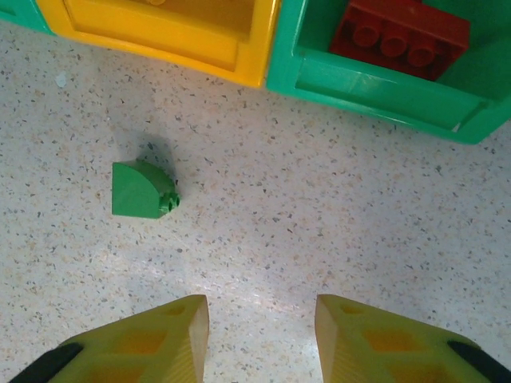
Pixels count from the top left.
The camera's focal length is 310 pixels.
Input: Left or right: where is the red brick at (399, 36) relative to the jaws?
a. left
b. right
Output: b
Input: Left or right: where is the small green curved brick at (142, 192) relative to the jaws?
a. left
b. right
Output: a
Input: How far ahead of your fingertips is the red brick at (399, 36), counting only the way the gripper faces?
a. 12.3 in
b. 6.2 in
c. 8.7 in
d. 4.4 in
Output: d
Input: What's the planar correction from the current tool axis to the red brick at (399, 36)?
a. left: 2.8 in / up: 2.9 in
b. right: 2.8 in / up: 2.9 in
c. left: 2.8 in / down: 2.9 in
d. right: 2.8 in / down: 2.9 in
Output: b
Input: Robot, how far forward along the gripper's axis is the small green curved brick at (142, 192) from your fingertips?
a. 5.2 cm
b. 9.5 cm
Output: b
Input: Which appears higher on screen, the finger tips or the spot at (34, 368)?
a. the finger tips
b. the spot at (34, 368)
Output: a
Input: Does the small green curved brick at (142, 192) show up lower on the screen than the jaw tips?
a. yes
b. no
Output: b
